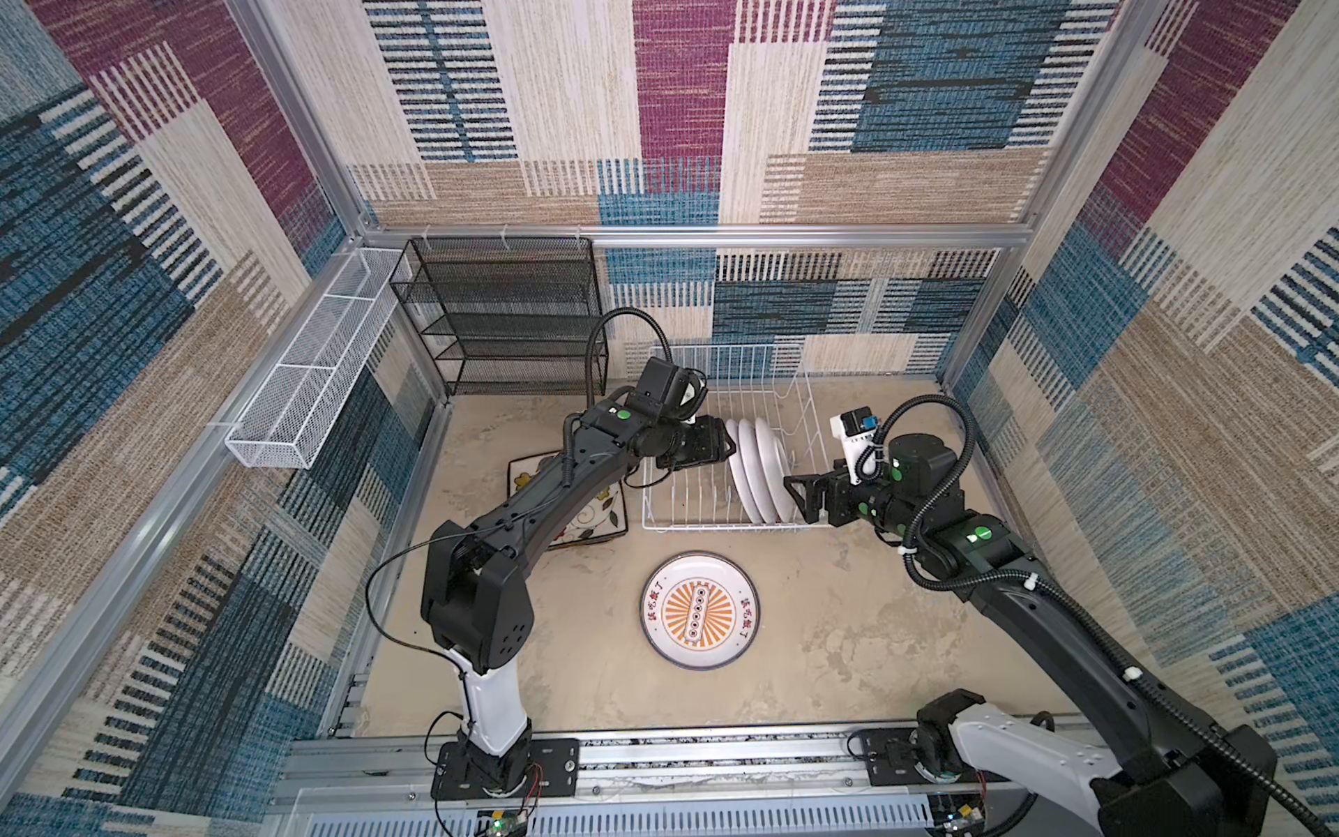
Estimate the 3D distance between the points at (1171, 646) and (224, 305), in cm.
132.6
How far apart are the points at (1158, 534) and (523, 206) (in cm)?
109.4
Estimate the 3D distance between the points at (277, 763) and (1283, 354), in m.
1.348
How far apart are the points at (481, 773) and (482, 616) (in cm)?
35.5
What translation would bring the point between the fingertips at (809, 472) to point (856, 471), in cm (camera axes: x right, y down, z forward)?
3.0, -1.0, -11.2
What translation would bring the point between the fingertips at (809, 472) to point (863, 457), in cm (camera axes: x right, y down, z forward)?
3.7, -2.7, -11.7
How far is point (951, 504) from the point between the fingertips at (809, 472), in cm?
22.7
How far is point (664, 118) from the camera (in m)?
0.816
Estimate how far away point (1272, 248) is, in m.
0.577
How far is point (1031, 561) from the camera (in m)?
0.512
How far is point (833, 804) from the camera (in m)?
0.724
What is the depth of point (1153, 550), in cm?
73.6
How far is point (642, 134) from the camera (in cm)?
83.8
